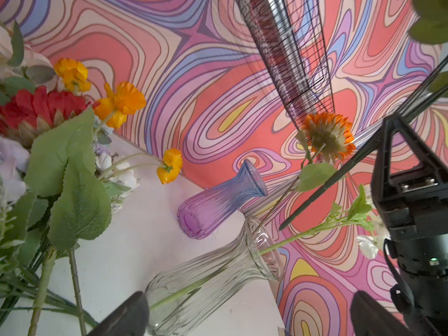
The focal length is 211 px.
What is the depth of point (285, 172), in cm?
94.1
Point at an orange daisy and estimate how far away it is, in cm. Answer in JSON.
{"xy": [328, 133], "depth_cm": 39.1}
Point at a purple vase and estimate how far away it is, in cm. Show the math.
Position in the image: (216, 201)
Edge pixels: (210, 187), (230, 215)
Size in pixels = sqrt((230 - 210)^2 + (215 - 187)^2) = 34 px
Physical size ≈ 8.2 cm
Distance from the camera = focal length * physical size / size in pixels = 211 * 8.2 / 34 = 50.9 cm
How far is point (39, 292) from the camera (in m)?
0.191
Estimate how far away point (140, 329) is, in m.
0.094
